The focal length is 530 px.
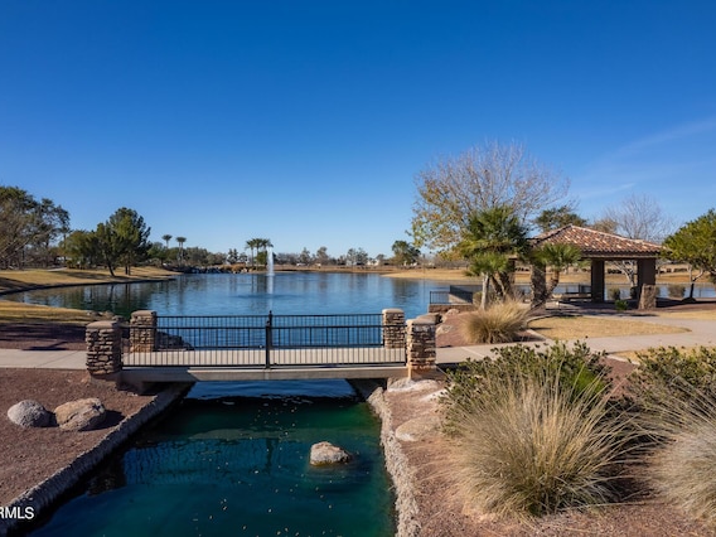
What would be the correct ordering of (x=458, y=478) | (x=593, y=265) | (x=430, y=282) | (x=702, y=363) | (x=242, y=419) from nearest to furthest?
(x=458, y=478) < (x=702, y=363) < (x=242, y=419) < (x=593, y=265) < (x=430, y=282)

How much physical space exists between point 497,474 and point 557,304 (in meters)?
24.4

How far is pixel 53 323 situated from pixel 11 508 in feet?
53.7

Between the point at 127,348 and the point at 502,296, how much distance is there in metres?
16.9

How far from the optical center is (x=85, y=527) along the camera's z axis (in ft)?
22.0

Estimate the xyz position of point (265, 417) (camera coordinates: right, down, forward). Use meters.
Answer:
(-2.03, 3.28, 11.60)

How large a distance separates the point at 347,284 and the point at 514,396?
6333cm

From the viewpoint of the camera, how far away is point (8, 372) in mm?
11436

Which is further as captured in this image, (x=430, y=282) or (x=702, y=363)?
(x=430, y=282)

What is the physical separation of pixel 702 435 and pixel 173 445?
327 inches

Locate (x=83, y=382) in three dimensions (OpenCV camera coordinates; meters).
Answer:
(-5.76, 2.40, 11.05)

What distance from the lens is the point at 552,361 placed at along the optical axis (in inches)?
292

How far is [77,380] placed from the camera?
1121 centimetres

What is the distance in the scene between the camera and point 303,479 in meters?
8.20

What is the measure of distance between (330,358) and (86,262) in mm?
73412

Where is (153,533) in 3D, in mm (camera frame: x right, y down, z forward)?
(-2550, 3304, 6555)

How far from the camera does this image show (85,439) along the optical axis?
8.84 m

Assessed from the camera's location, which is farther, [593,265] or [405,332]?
[593,265]

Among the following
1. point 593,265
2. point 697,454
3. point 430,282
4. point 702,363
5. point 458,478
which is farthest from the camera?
point 430,282

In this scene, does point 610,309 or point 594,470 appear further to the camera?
point 610,309

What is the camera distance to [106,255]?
72743 millimetres

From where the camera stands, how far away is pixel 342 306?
120 feet

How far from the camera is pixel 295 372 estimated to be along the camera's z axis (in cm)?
1166
